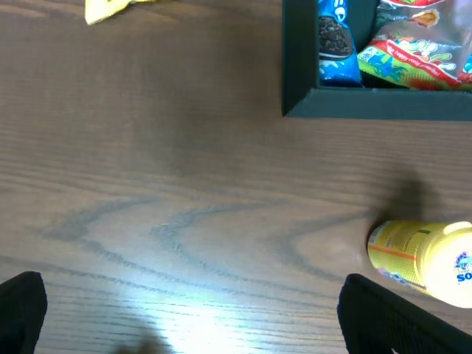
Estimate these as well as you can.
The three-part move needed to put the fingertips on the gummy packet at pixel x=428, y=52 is 0.20 metres to the right, 0.05 metres up and 0.22 metres forward.
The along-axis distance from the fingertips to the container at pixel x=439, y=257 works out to 0.10 metres.
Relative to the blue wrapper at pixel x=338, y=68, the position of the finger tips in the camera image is lower.
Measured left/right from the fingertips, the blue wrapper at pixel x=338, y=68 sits 0.12 metres to the right.
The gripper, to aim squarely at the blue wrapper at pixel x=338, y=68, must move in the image up.
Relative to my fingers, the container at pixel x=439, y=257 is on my right.
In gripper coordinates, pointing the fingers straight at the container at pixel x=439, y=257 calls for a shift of 0.17 metres to the right and 0.07 metres down.
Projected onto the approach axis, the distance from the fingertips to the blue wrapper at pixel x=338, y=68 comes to 0.20 metres.
